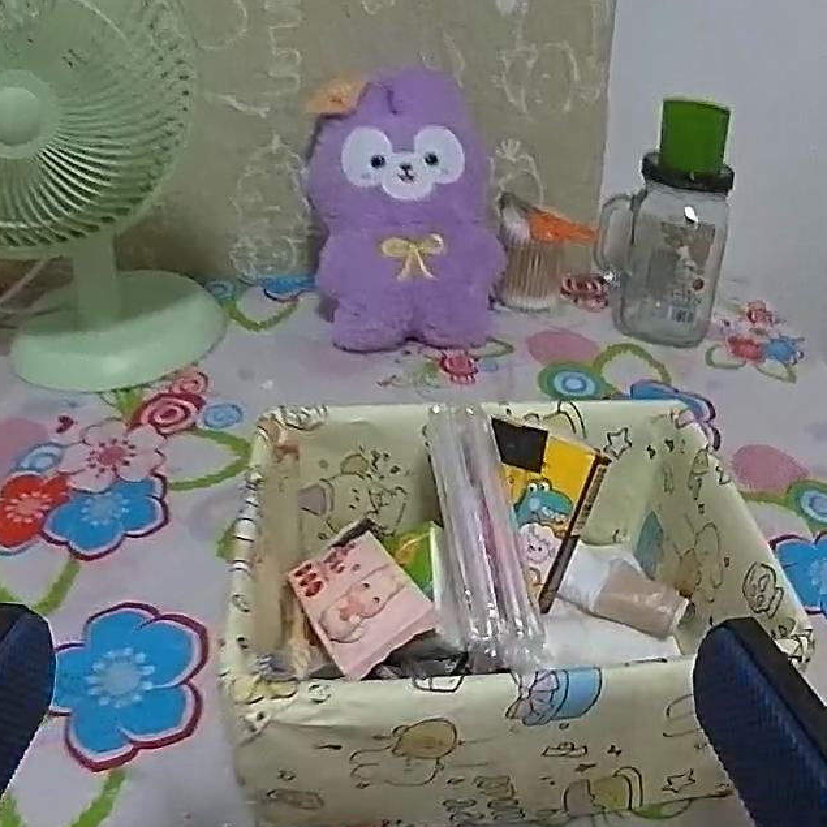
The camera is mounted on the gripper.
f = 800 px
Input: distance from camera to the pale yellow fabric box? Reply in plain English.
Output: 23.6 centimeters or so.
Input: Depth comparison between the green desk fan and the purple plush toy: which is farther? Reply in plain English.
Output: The purple plush toy, by depth.
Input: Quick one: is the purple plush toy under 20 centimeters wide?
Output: yes
